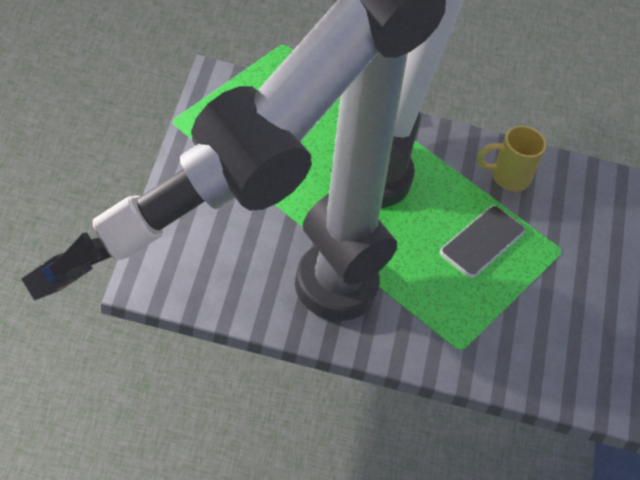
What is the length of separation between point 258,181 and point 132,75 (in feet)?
5.621

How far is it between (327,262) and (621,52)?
1732mm

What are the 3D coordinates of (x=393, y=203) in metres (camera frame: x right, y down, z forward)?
(0.115, -0.057, 2.102)

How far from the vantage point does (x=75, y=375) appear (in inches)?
101.92

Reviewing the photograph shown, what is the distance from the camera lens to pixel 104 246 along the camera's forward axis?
4.907 feet

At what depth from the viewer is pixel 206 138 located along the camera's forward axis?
57.61 inches

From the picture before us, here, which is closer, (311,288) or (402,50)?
(402,50)

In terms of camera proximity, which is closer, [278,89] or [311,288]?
[278,89]

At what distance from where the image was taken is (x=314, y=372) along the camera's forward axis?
8.776ft

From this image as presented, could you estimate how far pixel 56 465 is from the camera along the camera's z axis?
8.101ft

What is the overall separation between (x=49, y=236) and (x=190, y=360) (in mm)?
411

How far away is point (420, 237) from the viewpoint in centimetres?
208.1

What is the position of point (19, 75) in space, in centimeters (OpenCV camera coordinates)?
(-67.9, -37.2, 303.3)

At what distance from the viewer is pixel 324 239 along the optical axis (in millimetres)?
1869

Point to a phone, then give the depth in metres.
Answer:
(482,241), 2.084 metres

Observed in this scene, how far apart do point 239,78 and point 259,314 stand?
0.469 meters

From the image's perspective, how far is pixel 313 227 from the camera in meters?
1.882

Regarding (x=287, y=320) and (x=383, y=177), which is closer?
(x=383, y=177)
